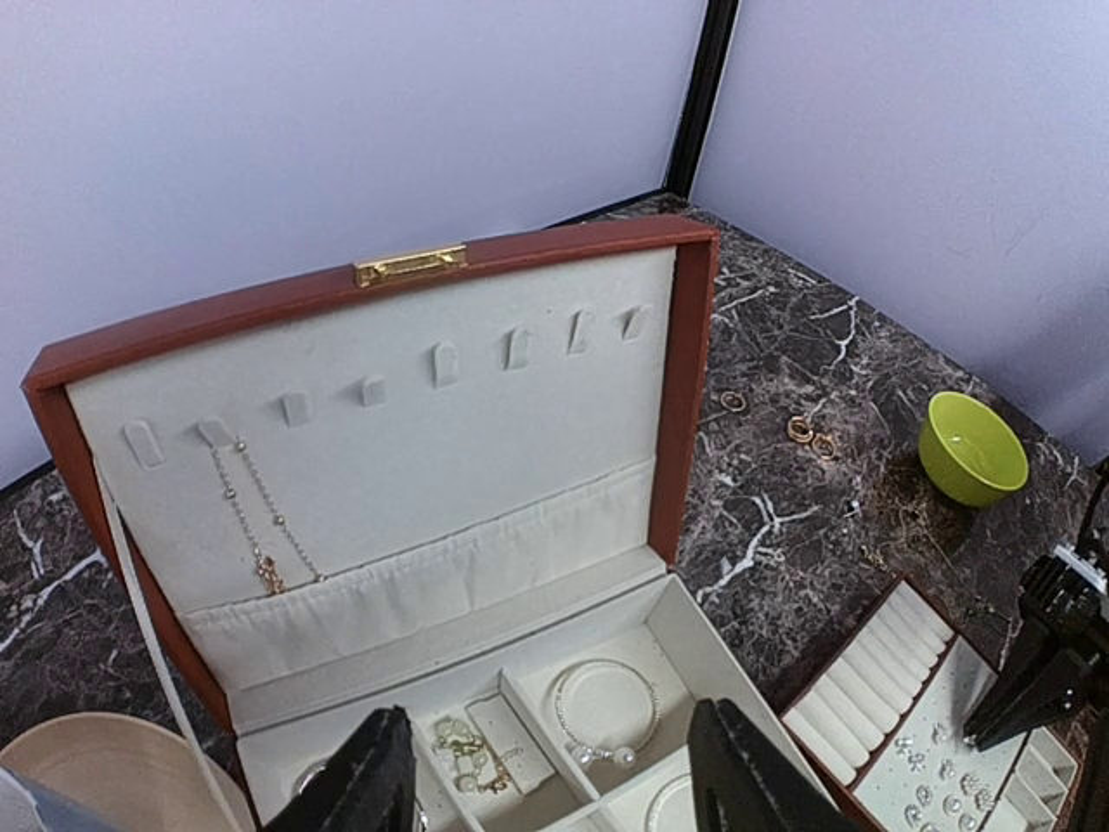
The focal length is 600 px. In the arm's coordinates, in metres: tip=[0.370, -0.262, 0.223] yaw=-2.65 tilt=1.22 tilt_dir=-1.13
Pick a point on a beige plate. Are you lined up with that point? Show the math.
Beige plate: pixel (116, 763)
Spot straight below the gripper: below the picture
Offset right in the picture ≈ -0.200 m
Offset up in the picture ≈ 0.004 m
Picture right, in the arm's axes = (cos(yaw), sin(yaw)) = (cos(-2.65), sin(-2.65)) = (-0.882, -0.472)
Picture up, in the arm's axes = (-sin(yaw), cos(yaw)) = (0.472, -0.882)
Move = offset right * picture right + offset up * picture up = -0.200 * (-0.882, -0.472) + 0.004 * (0.472, -0.882) = (0.178, 0.091) m
New position = tip + move = (0.370, -0.262) + (0.178, 0.091) = (0.548, -0.171) m
Length of the move = sqrt(0.178^2 + 0.091^2) = 0.200 m
Lined up (within 0.02 m)? 0.200 >= 0.02, so no
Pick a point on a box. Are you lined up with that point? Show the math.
Box: pixel (434, 442)
Spot straight below the gripper: below the picture
Offset right in the picture ≈ -0.034 m
Offset up in the picture ≈ 0.117 m
Picture right, in the arm's axes = (cos(yaw), sin(yaw)) = (cos(-2.65), sin(-2.65)) = (-0.882, -0.472)
Picture up, in the arm's axes = (-sin(yaw), cos(yaw)) = (0.472, -0.882)
Move = offset right * picture right + offset up * picture up = -0.034 * (-0.882, -0.472) + 0.117 * (0.472, -0.882) = (0.085, -0.087) m
New position = tip + move = (0.370, -0.262) + (0.085, -0.087) = (0.455, -0.349) m
Length of the move = sqrt(0.085^2 + (-0.087)^2) = 0.122 m
Lined up (within 0.02 m)? 0.122 >= 0.02, so no
